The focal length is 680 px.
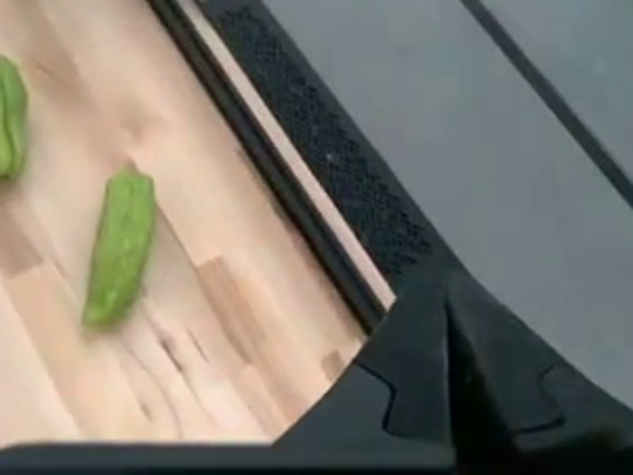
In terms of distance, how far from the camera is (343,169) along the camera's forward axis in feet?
3.238

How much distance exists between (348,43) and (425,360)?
6.391 ft

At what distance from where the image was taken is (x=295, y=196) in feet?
2.011

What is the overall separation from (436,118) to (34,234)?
1.500m

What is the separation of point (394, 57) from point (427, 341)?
6.450 feet

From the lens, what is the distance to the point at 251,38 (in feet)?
3.417

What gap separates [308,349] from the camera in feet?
1.853

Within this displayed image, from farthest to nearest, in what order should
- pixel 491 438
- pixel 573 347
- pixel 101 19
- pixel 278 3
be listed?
1. pixel 278 3
2. pixel 573 347
3. pixel 101 19
4. pixel 491 438

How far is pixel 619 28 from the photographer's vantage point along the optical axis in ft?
7.657

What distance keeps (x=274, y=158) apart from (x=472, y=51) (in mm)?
1612

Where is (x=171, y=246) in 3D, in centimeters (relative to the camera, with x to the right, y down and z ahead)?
(-11.8, 0.7, 57.1)

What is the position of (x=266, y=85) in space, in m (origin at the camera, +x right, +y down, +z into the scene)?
(-0.074, -0.229, 1.010)

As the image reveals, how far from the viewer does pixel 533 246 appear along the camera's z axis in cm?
178.0

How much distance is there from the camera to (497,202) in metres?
1.814

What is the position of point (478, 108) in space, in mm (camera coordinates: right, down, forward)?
(480, -382, 1958)

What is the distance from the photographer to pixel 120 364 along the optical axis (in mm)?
521

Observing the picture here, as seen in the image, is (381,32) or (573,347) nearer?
(573,347)

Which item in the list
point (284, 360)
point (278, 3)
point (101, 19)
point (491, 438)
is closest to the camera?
point (491, 438)

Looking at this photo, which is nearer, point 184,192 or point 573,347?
point 184,192

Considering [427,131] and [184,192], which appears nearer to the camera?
[184,192]

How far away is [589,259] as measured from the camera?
180.9 cm

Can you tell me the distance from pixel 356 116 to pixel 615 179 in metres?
0.821

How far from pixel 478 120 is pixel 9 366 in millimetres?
1649
